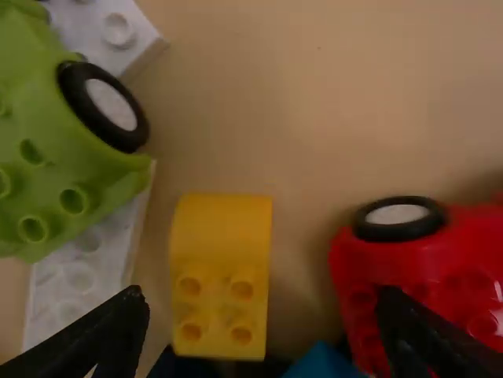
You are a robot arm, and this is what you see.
Prompt: What's the left/right, up/down, in/out move that gets the jaws onto the green wheeled block near (x=71, y=149)?
Response: Left 4.6 centimeters; up 5.0 centimeters; forward 0.1 centimeters

Prompt: Please report the left/right offset of the red wheeled block near (x=424, y=276) from the gripper.
Response: Right 4.7 centimeters

